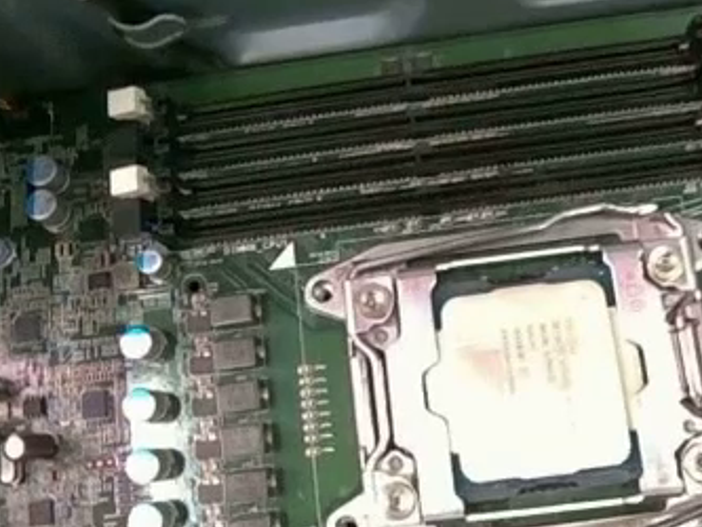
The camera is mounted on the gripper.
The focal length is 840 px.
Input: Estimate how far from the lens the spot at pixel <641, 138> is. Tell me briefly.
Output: Depth: 0.201m.
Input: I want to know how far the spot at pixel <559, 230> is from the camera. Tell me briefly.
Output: 0.201m or so.
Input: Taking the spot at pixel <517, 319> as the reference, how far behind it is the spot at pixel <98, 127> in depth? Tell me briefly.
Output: 0.034m.
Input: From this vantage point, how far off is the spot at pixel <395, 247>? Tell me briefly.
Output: It's about 0.205m away.
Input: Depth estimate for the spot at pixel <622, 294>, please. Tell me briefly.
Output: Depth: 0.190m.
